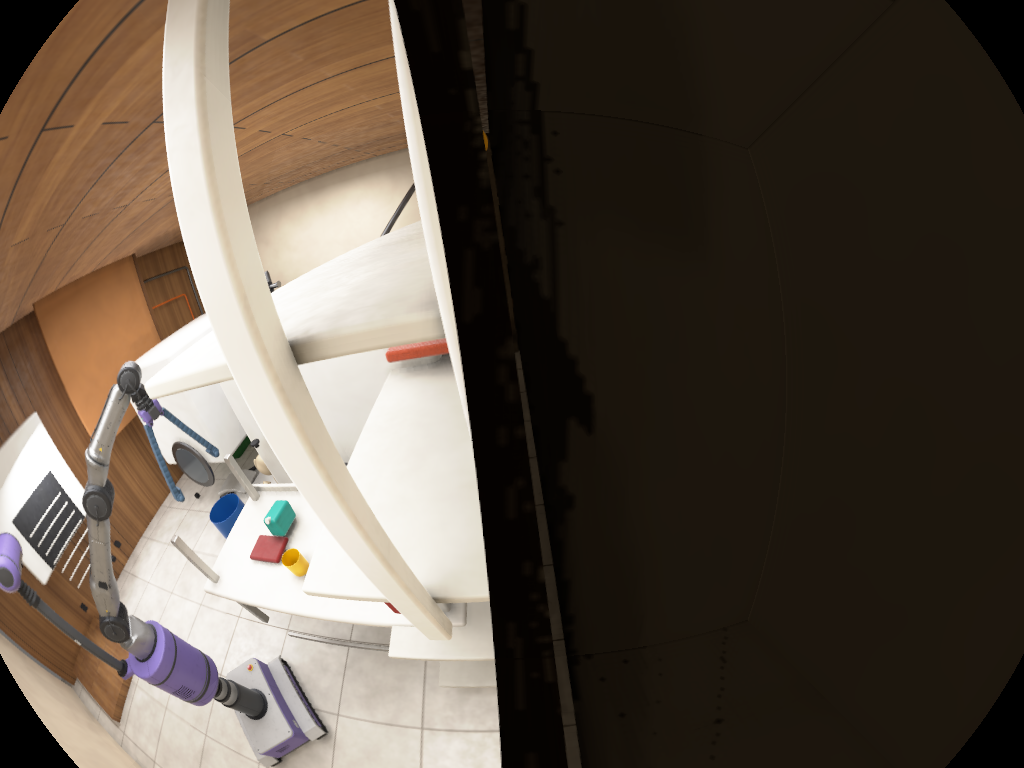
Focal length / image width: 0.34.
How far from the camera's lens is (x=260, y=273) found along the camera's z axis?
0.835 feet

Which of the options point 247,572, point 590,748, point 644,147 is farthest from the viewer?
point 247,572

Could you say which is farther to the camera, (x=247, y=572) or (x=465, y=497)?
(x=247, y=572)

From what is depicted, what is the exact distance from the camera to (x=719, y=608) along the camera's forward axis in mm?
86

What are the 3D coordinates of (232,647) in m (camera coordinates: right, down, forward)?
(-1.911, 1.802, 1.334)

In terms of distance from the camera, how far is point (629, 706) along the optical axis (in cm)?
19.2

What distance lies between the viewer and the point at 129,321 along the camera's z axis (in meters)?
2.07

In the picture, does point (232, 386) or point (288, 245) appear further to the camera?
point (288, 245)

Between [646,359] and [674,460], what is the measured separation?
4.6 centimetres

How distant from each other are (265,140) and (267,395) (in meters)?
2.22

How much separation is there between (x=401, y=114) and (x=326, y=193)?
201.9 centimetres

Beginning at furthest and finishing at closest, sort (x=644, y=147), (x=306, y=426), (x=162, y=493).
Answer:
1. (x=162, y=493)
2. (x=306, y=426)
3. (x=644, y=147)

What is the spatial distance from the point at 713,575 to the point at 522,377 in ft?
12.51

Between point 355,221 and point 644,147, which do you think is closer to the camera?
point 644,147

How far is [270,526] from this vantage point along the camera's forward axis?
123.5 centimetres

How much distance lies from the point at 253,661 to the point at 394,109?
346.0 centimetres

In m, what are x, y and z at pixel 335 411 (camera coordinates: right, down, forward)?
(-0.873, 0.136, 1.572)

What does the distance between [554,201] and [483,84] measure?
2.02 meters

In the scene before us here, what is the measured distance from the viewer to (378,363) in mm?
1454

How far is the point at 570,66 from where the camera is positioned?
0.472ft

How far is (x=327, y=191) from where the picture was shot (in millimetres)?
3226

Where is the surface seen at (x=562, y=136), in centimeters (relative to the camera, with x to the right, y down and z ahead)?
(3.7, -18.1, 20.9)

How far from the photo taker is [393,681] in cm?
132.9
